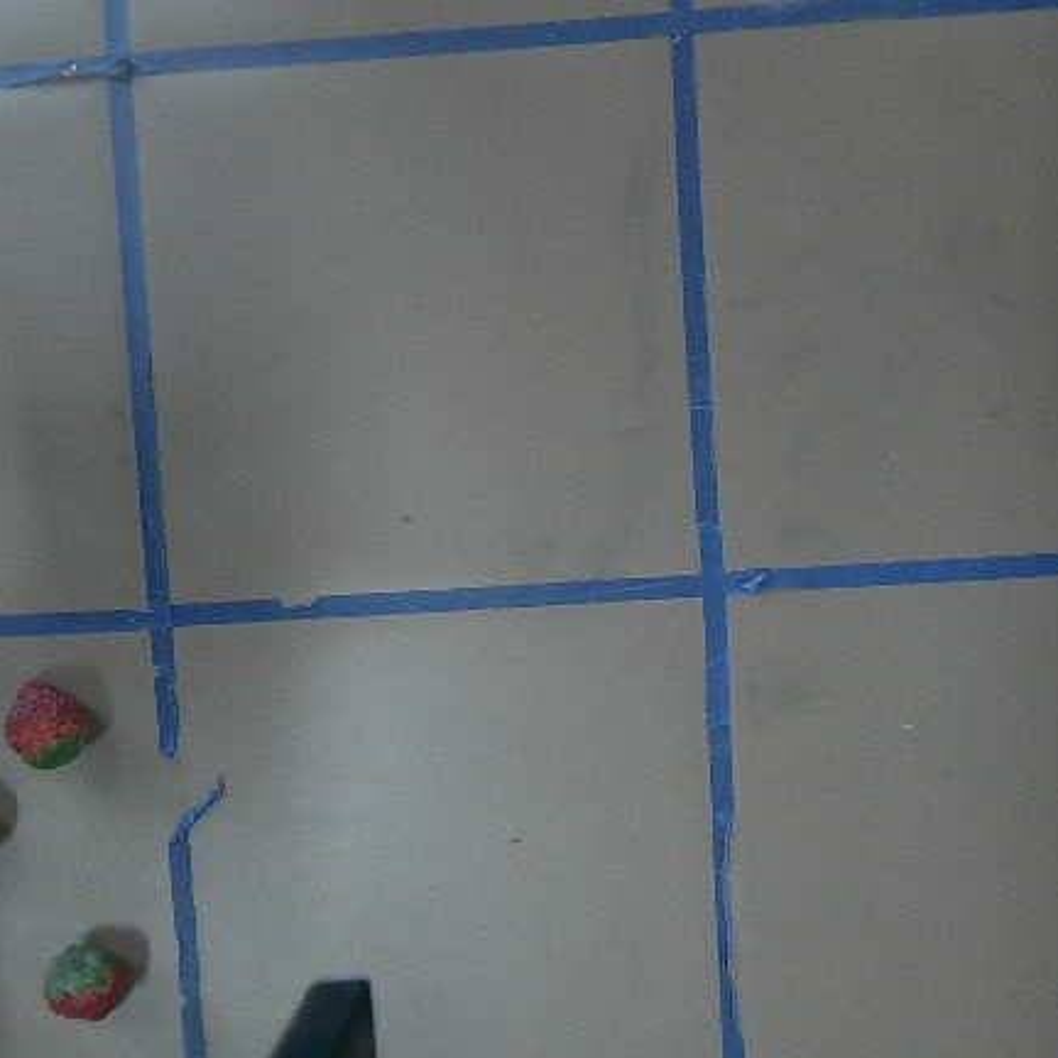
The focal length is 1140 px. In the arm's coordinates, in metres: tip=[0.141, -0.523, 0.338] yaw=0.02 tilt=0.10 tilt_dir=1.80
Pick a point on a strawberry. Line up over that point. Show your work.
Strawberry: at (50, 723)
Where the gripper would land: (682, 720)
Gap right in the picture ≈ -0.273 m
Gap up in the picture ≈ 0.004 m
Picture right, in the arm's axes = (cos(yaw), sin(yaw)) = (cos(0.02), sin(0.02)) = (1.000, 0.020)
Picture up, in the arm's axes = (-sin(yaw), cos(yaw)) = (-0.020, 1.000)
Move = gap right · picture right + gap up · picture up = -0.273 · (1.000, 0.020) + 0.004 · (-0.020, 1.000) = (-0.273, -0.001) m
Goal = tip + move = (0.141, -0.523) + (-0.273, -0.001) = (-0.132, -0.524) m
Length of the move = √((-0.273)² + (-0.001)²) = 0.273 m
Lined up to begin with (within 0.02 m)? 0.273 ≥ 0.02, so no
